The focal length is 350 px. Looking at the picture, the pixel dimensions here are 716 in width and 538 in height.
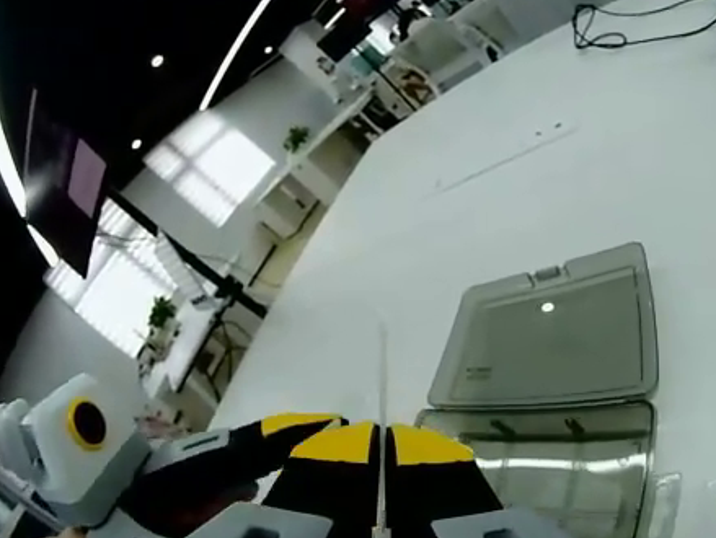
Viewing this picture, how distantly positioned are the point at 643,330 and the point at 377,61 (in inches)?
149.67

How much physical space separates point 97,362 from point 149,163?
2916mm

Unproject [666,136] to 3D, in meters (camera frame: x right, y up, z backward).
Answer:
(0.314, 0.140, -0.229)

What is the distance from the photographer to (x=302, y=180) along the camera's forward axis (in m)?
3.964

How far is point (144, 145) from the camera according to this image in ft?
14.286

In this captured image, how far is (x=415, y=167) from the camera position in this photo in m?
0.715

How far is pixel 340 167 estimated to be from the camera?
394.1cm

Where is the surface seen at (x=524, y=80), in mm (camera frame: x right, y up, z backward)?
(344, 401, -589)

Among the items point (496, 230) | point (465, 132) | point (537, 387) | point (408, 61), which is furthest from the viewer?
point (408, 61)

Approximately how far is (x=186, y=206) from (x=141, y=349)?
6.969 feet

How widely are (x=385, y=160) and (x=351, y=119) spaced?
3.467m

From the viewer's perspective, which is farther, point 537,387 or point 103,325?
point 103,325

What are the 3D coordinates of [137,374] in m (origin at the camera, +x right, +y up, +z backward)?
(-2.867, -1.339, -3.660)

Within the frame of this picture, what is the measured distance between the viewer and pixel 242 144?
16.887 ft

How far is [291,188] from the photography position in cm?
486.7

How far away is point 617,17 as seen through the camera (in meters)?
0.443

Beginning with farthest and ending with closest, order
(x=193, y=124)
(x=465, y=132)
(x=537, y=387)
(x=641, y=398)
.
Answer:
(x=193, y=124), (x=465, y=132), (x=537, y=387), (x=641, y=398)

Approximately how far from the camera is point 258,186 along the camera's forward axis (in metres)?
5.167

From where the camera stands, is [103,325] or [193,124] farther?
[193,124]

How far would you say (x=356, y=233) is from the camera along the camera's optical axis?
71.5 centimetres

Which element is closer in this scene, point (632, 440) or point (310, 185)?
point (632, 440)

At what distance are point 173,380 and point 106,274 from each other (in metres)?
4.189

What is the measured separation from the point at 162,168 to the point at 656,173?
5495 millimetres
